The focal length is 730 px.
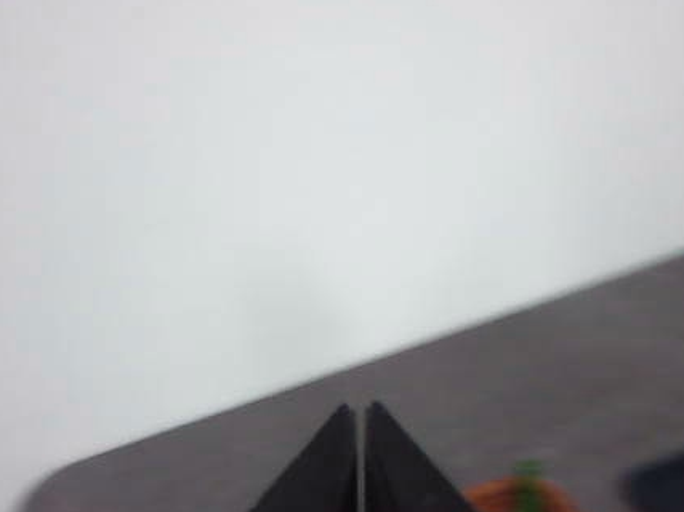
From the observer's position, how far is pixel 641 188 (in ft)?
2.803

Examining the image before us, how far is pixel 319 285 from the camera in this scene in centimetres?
78.9

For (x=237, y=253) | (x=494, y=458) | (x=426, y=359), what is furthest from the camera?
(x=426, y=359)

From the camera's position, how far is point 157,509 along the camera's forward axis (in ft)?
2.316

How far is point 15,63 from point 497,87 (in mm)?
469

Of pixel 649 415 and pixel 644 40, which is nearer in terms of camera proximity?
pixel 649 415

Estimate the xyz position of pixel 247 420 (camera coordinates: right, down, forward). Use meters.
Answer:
(-0.103, 0.179, 0.795)

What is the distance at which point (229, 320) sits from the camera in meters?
0.777

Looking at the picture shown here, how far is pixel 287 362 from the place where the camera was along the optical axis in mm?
811

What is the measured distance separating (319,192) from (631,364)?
0.363 m

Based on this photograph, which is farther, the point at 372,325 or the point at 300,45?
the point at 372,325

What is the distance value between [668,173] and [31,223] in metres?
0.704

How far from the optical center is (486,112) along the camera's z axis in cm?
77.5

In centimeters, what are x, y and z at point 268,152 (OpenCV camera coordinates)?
(-7.4, -10.4, 73.1)

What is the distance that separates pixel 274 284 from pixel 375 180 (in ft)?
0.507

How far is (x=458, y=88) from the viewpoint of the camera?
760 millimetres

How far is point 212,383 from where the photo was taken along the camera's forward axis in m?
0.797

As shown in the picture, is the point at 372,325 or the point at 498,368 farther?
the point at 372,325

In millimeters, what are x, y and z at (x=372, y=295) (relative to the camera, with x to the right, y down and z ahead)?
(34, 44, 810)

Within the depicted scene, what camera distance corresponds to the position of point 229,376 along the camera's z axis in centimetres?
79.9

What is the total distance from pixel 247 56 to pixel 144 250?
8.52 inches

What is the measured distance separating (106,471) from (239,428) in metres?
0.143

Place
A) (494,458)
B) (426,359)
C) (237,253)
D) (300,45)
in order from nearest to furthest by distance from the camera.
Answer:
(494,458), (300,45), (237,253), (426,359)
